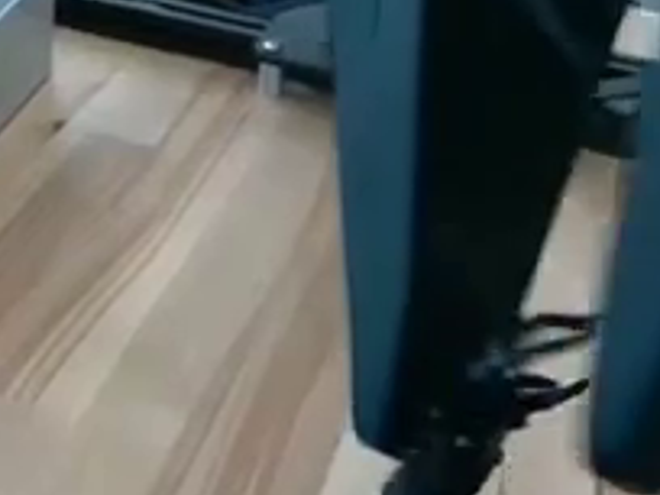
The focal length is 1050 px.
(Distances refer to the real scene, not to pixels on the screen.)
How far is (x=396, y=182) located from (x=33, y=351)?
1.027ft

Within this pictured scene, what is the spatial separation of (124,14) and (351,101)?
0.502 meters

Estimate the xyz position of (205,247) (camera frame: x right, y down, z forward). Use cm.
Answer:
(-5.3, 0.1, 44.8)

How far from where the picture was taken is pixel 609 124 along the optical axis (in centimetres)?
53.6

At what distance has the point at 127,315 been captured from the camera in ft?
1.335

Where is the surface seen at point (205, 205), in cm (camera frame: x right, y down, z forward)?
(-5.5, -1.8, 47.2)

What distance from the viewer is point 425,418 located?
0.098 meters

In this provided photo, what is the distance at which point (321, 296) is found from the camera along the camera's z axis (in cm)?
43.0

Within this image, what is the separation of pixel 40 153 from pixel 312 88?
0.148m

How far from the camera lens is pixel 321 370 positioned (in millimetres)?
394

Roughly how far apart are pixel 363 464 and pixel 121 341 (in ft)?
0.347

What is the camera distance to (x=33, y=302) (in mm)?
408

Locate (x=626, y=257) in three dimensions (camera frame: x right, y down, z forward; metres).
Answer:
(0.023, 0.001, 0.083)

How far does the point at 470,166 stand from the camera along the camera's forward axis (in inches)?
4.20

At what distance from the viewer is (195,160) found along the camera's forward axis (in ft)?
1.641

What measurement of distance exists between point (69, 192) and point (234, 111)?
0.350ft

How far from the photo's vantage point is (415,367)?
9.7 cm
